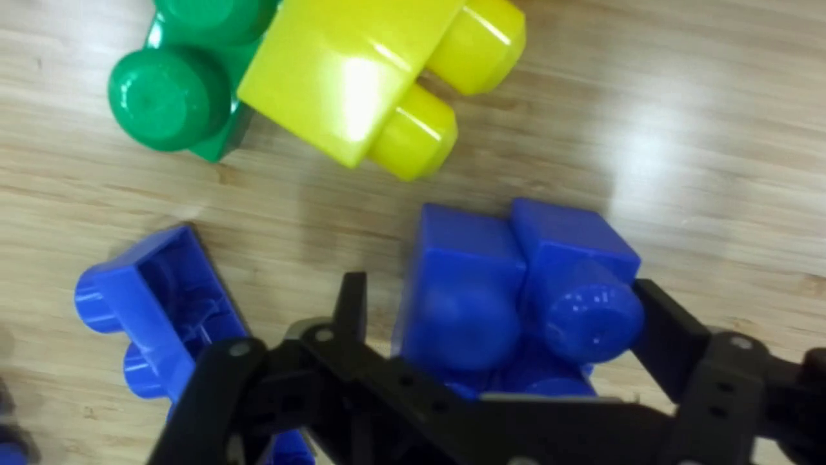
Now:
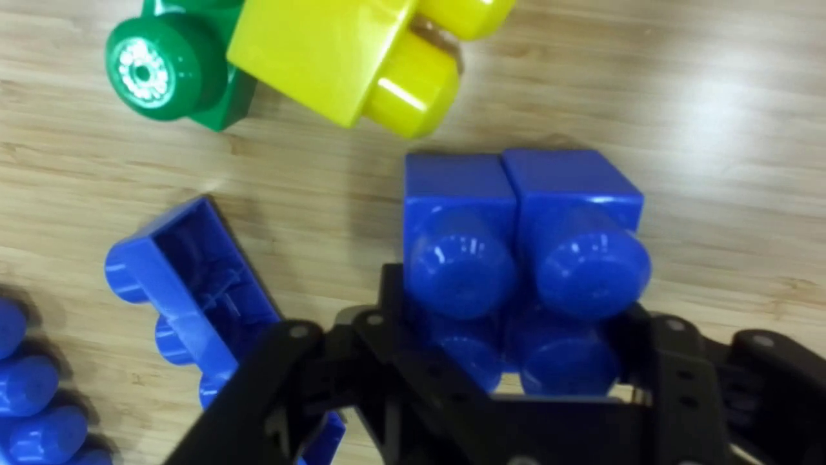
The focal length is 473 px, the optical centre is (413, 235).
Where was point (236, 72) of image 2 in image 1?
[239, 106]
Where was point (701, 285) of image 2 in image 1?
hidden
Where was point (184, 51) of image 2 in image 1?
[192, 85]
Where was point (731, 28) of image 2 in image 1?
[691, 98]
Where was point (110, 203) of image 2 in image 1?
[80, 226]
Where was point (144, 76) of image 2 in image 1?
[149, 106]
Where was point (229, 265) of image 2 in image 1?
[208, 294]
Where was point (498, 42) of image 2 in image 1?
[489, 95]
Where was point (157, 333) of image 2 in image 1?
[127, 365]
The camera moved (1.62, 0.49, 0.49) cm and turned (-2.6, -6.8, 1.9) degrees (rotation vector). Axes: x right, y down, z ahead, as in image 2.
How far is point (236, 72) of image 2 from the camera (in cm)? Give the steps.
Match in image 1: (239, 106)
Lens distortion: small
Without the rotation = (239, 106) rotated by (2.6, 6.8, -1.9) degrees = (294, 93)
Parallax in x = 294 − 236 = 58 px
Pixels from centre = 294 − 413 = -119 px
Depth = (focal length × move right − pixels from centre × move ahead) ÷ parallax = (473 × 1.62 − (-119) × 0.49) ÷ 58 = (766.26 − (-58.31)) ÷ 58 = 824.57 ÷ 58 = 14.2 cm
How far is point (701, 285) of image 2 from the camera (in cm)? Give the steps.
Match in image 1: hidden, so can't triangulate
Depth ≈ 17.8 cm
